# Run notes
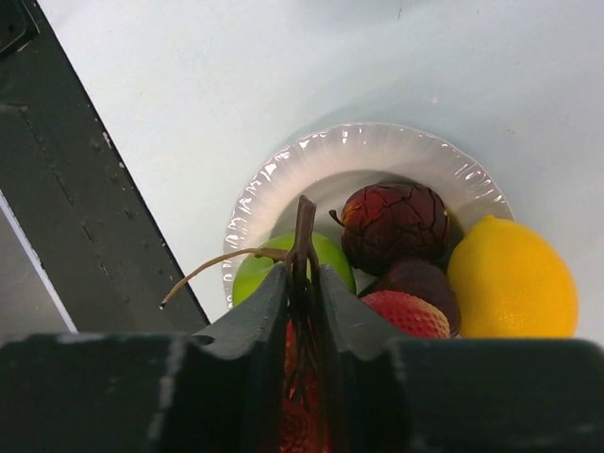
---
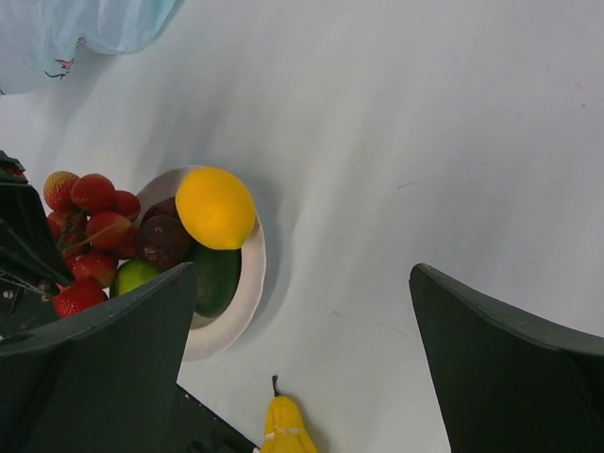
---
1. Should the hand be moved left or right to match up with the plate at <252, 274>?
left
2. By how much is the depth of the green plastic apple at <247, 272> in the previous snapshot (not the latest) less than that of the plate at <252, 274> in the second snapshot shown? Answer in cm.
13.0
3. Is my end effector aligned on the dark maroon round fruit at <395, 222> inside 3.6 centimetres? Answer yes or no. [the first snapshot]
No.
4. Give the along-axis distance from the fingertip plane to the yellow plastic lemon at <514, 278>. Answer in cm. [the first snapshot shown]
1.9
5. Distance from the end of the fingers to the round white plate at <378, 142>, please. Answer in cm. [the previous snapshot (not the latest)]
13.6
